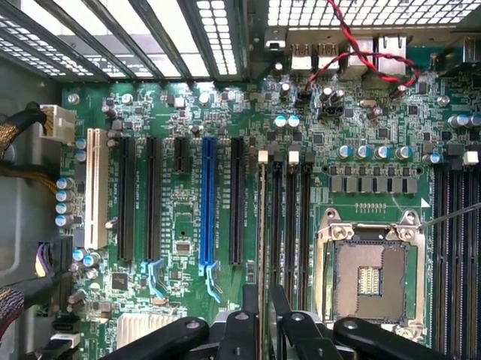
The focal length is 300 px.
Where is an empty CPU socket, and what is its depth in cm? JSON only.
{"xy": [370, 279], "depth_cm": 20.9}
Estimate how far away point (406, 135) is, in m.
0.210
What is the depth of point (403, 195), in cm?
21.0
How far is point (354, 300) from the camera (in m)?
0.209
